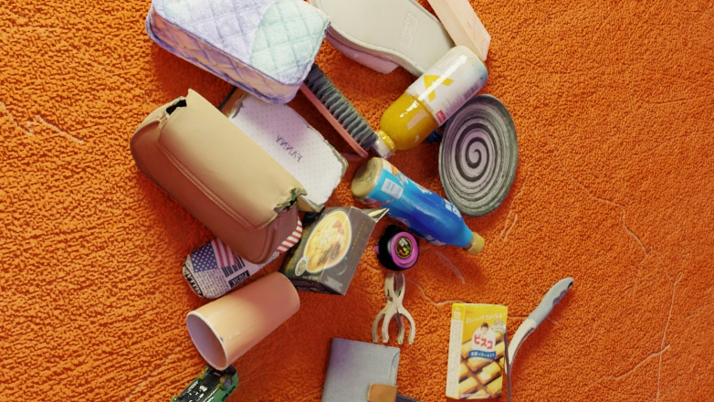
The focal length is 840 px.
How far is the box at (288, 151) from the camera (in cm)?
103.3
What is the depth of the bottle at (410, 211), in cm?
116.0
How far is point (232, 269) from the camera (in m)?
0.994
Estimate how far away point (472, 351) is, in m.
1.225
